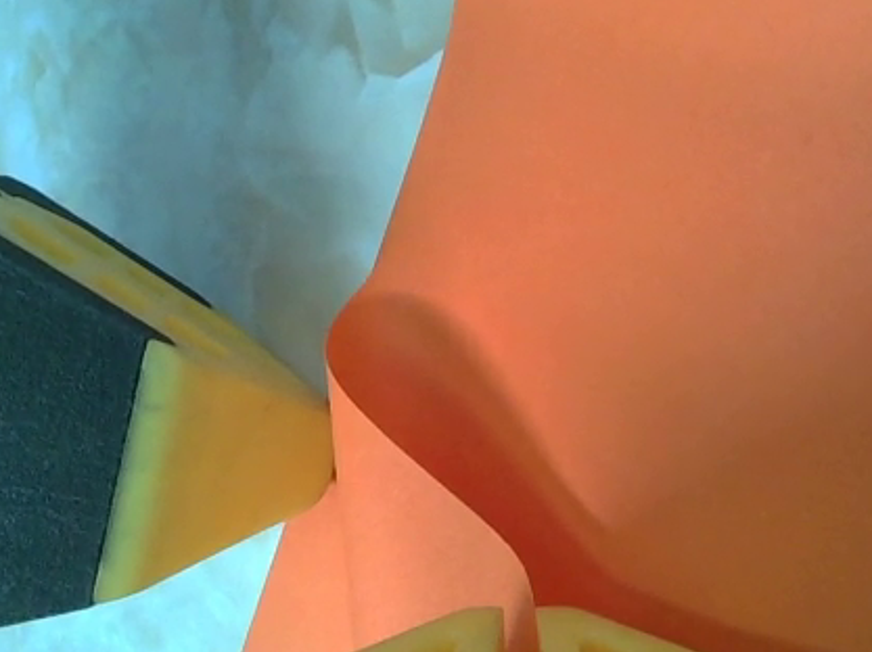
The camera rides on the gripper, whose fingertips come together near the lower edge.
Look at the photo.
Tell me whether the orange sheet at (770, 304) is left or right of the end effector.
Right.
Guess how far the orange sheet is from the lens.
About 3 inches.
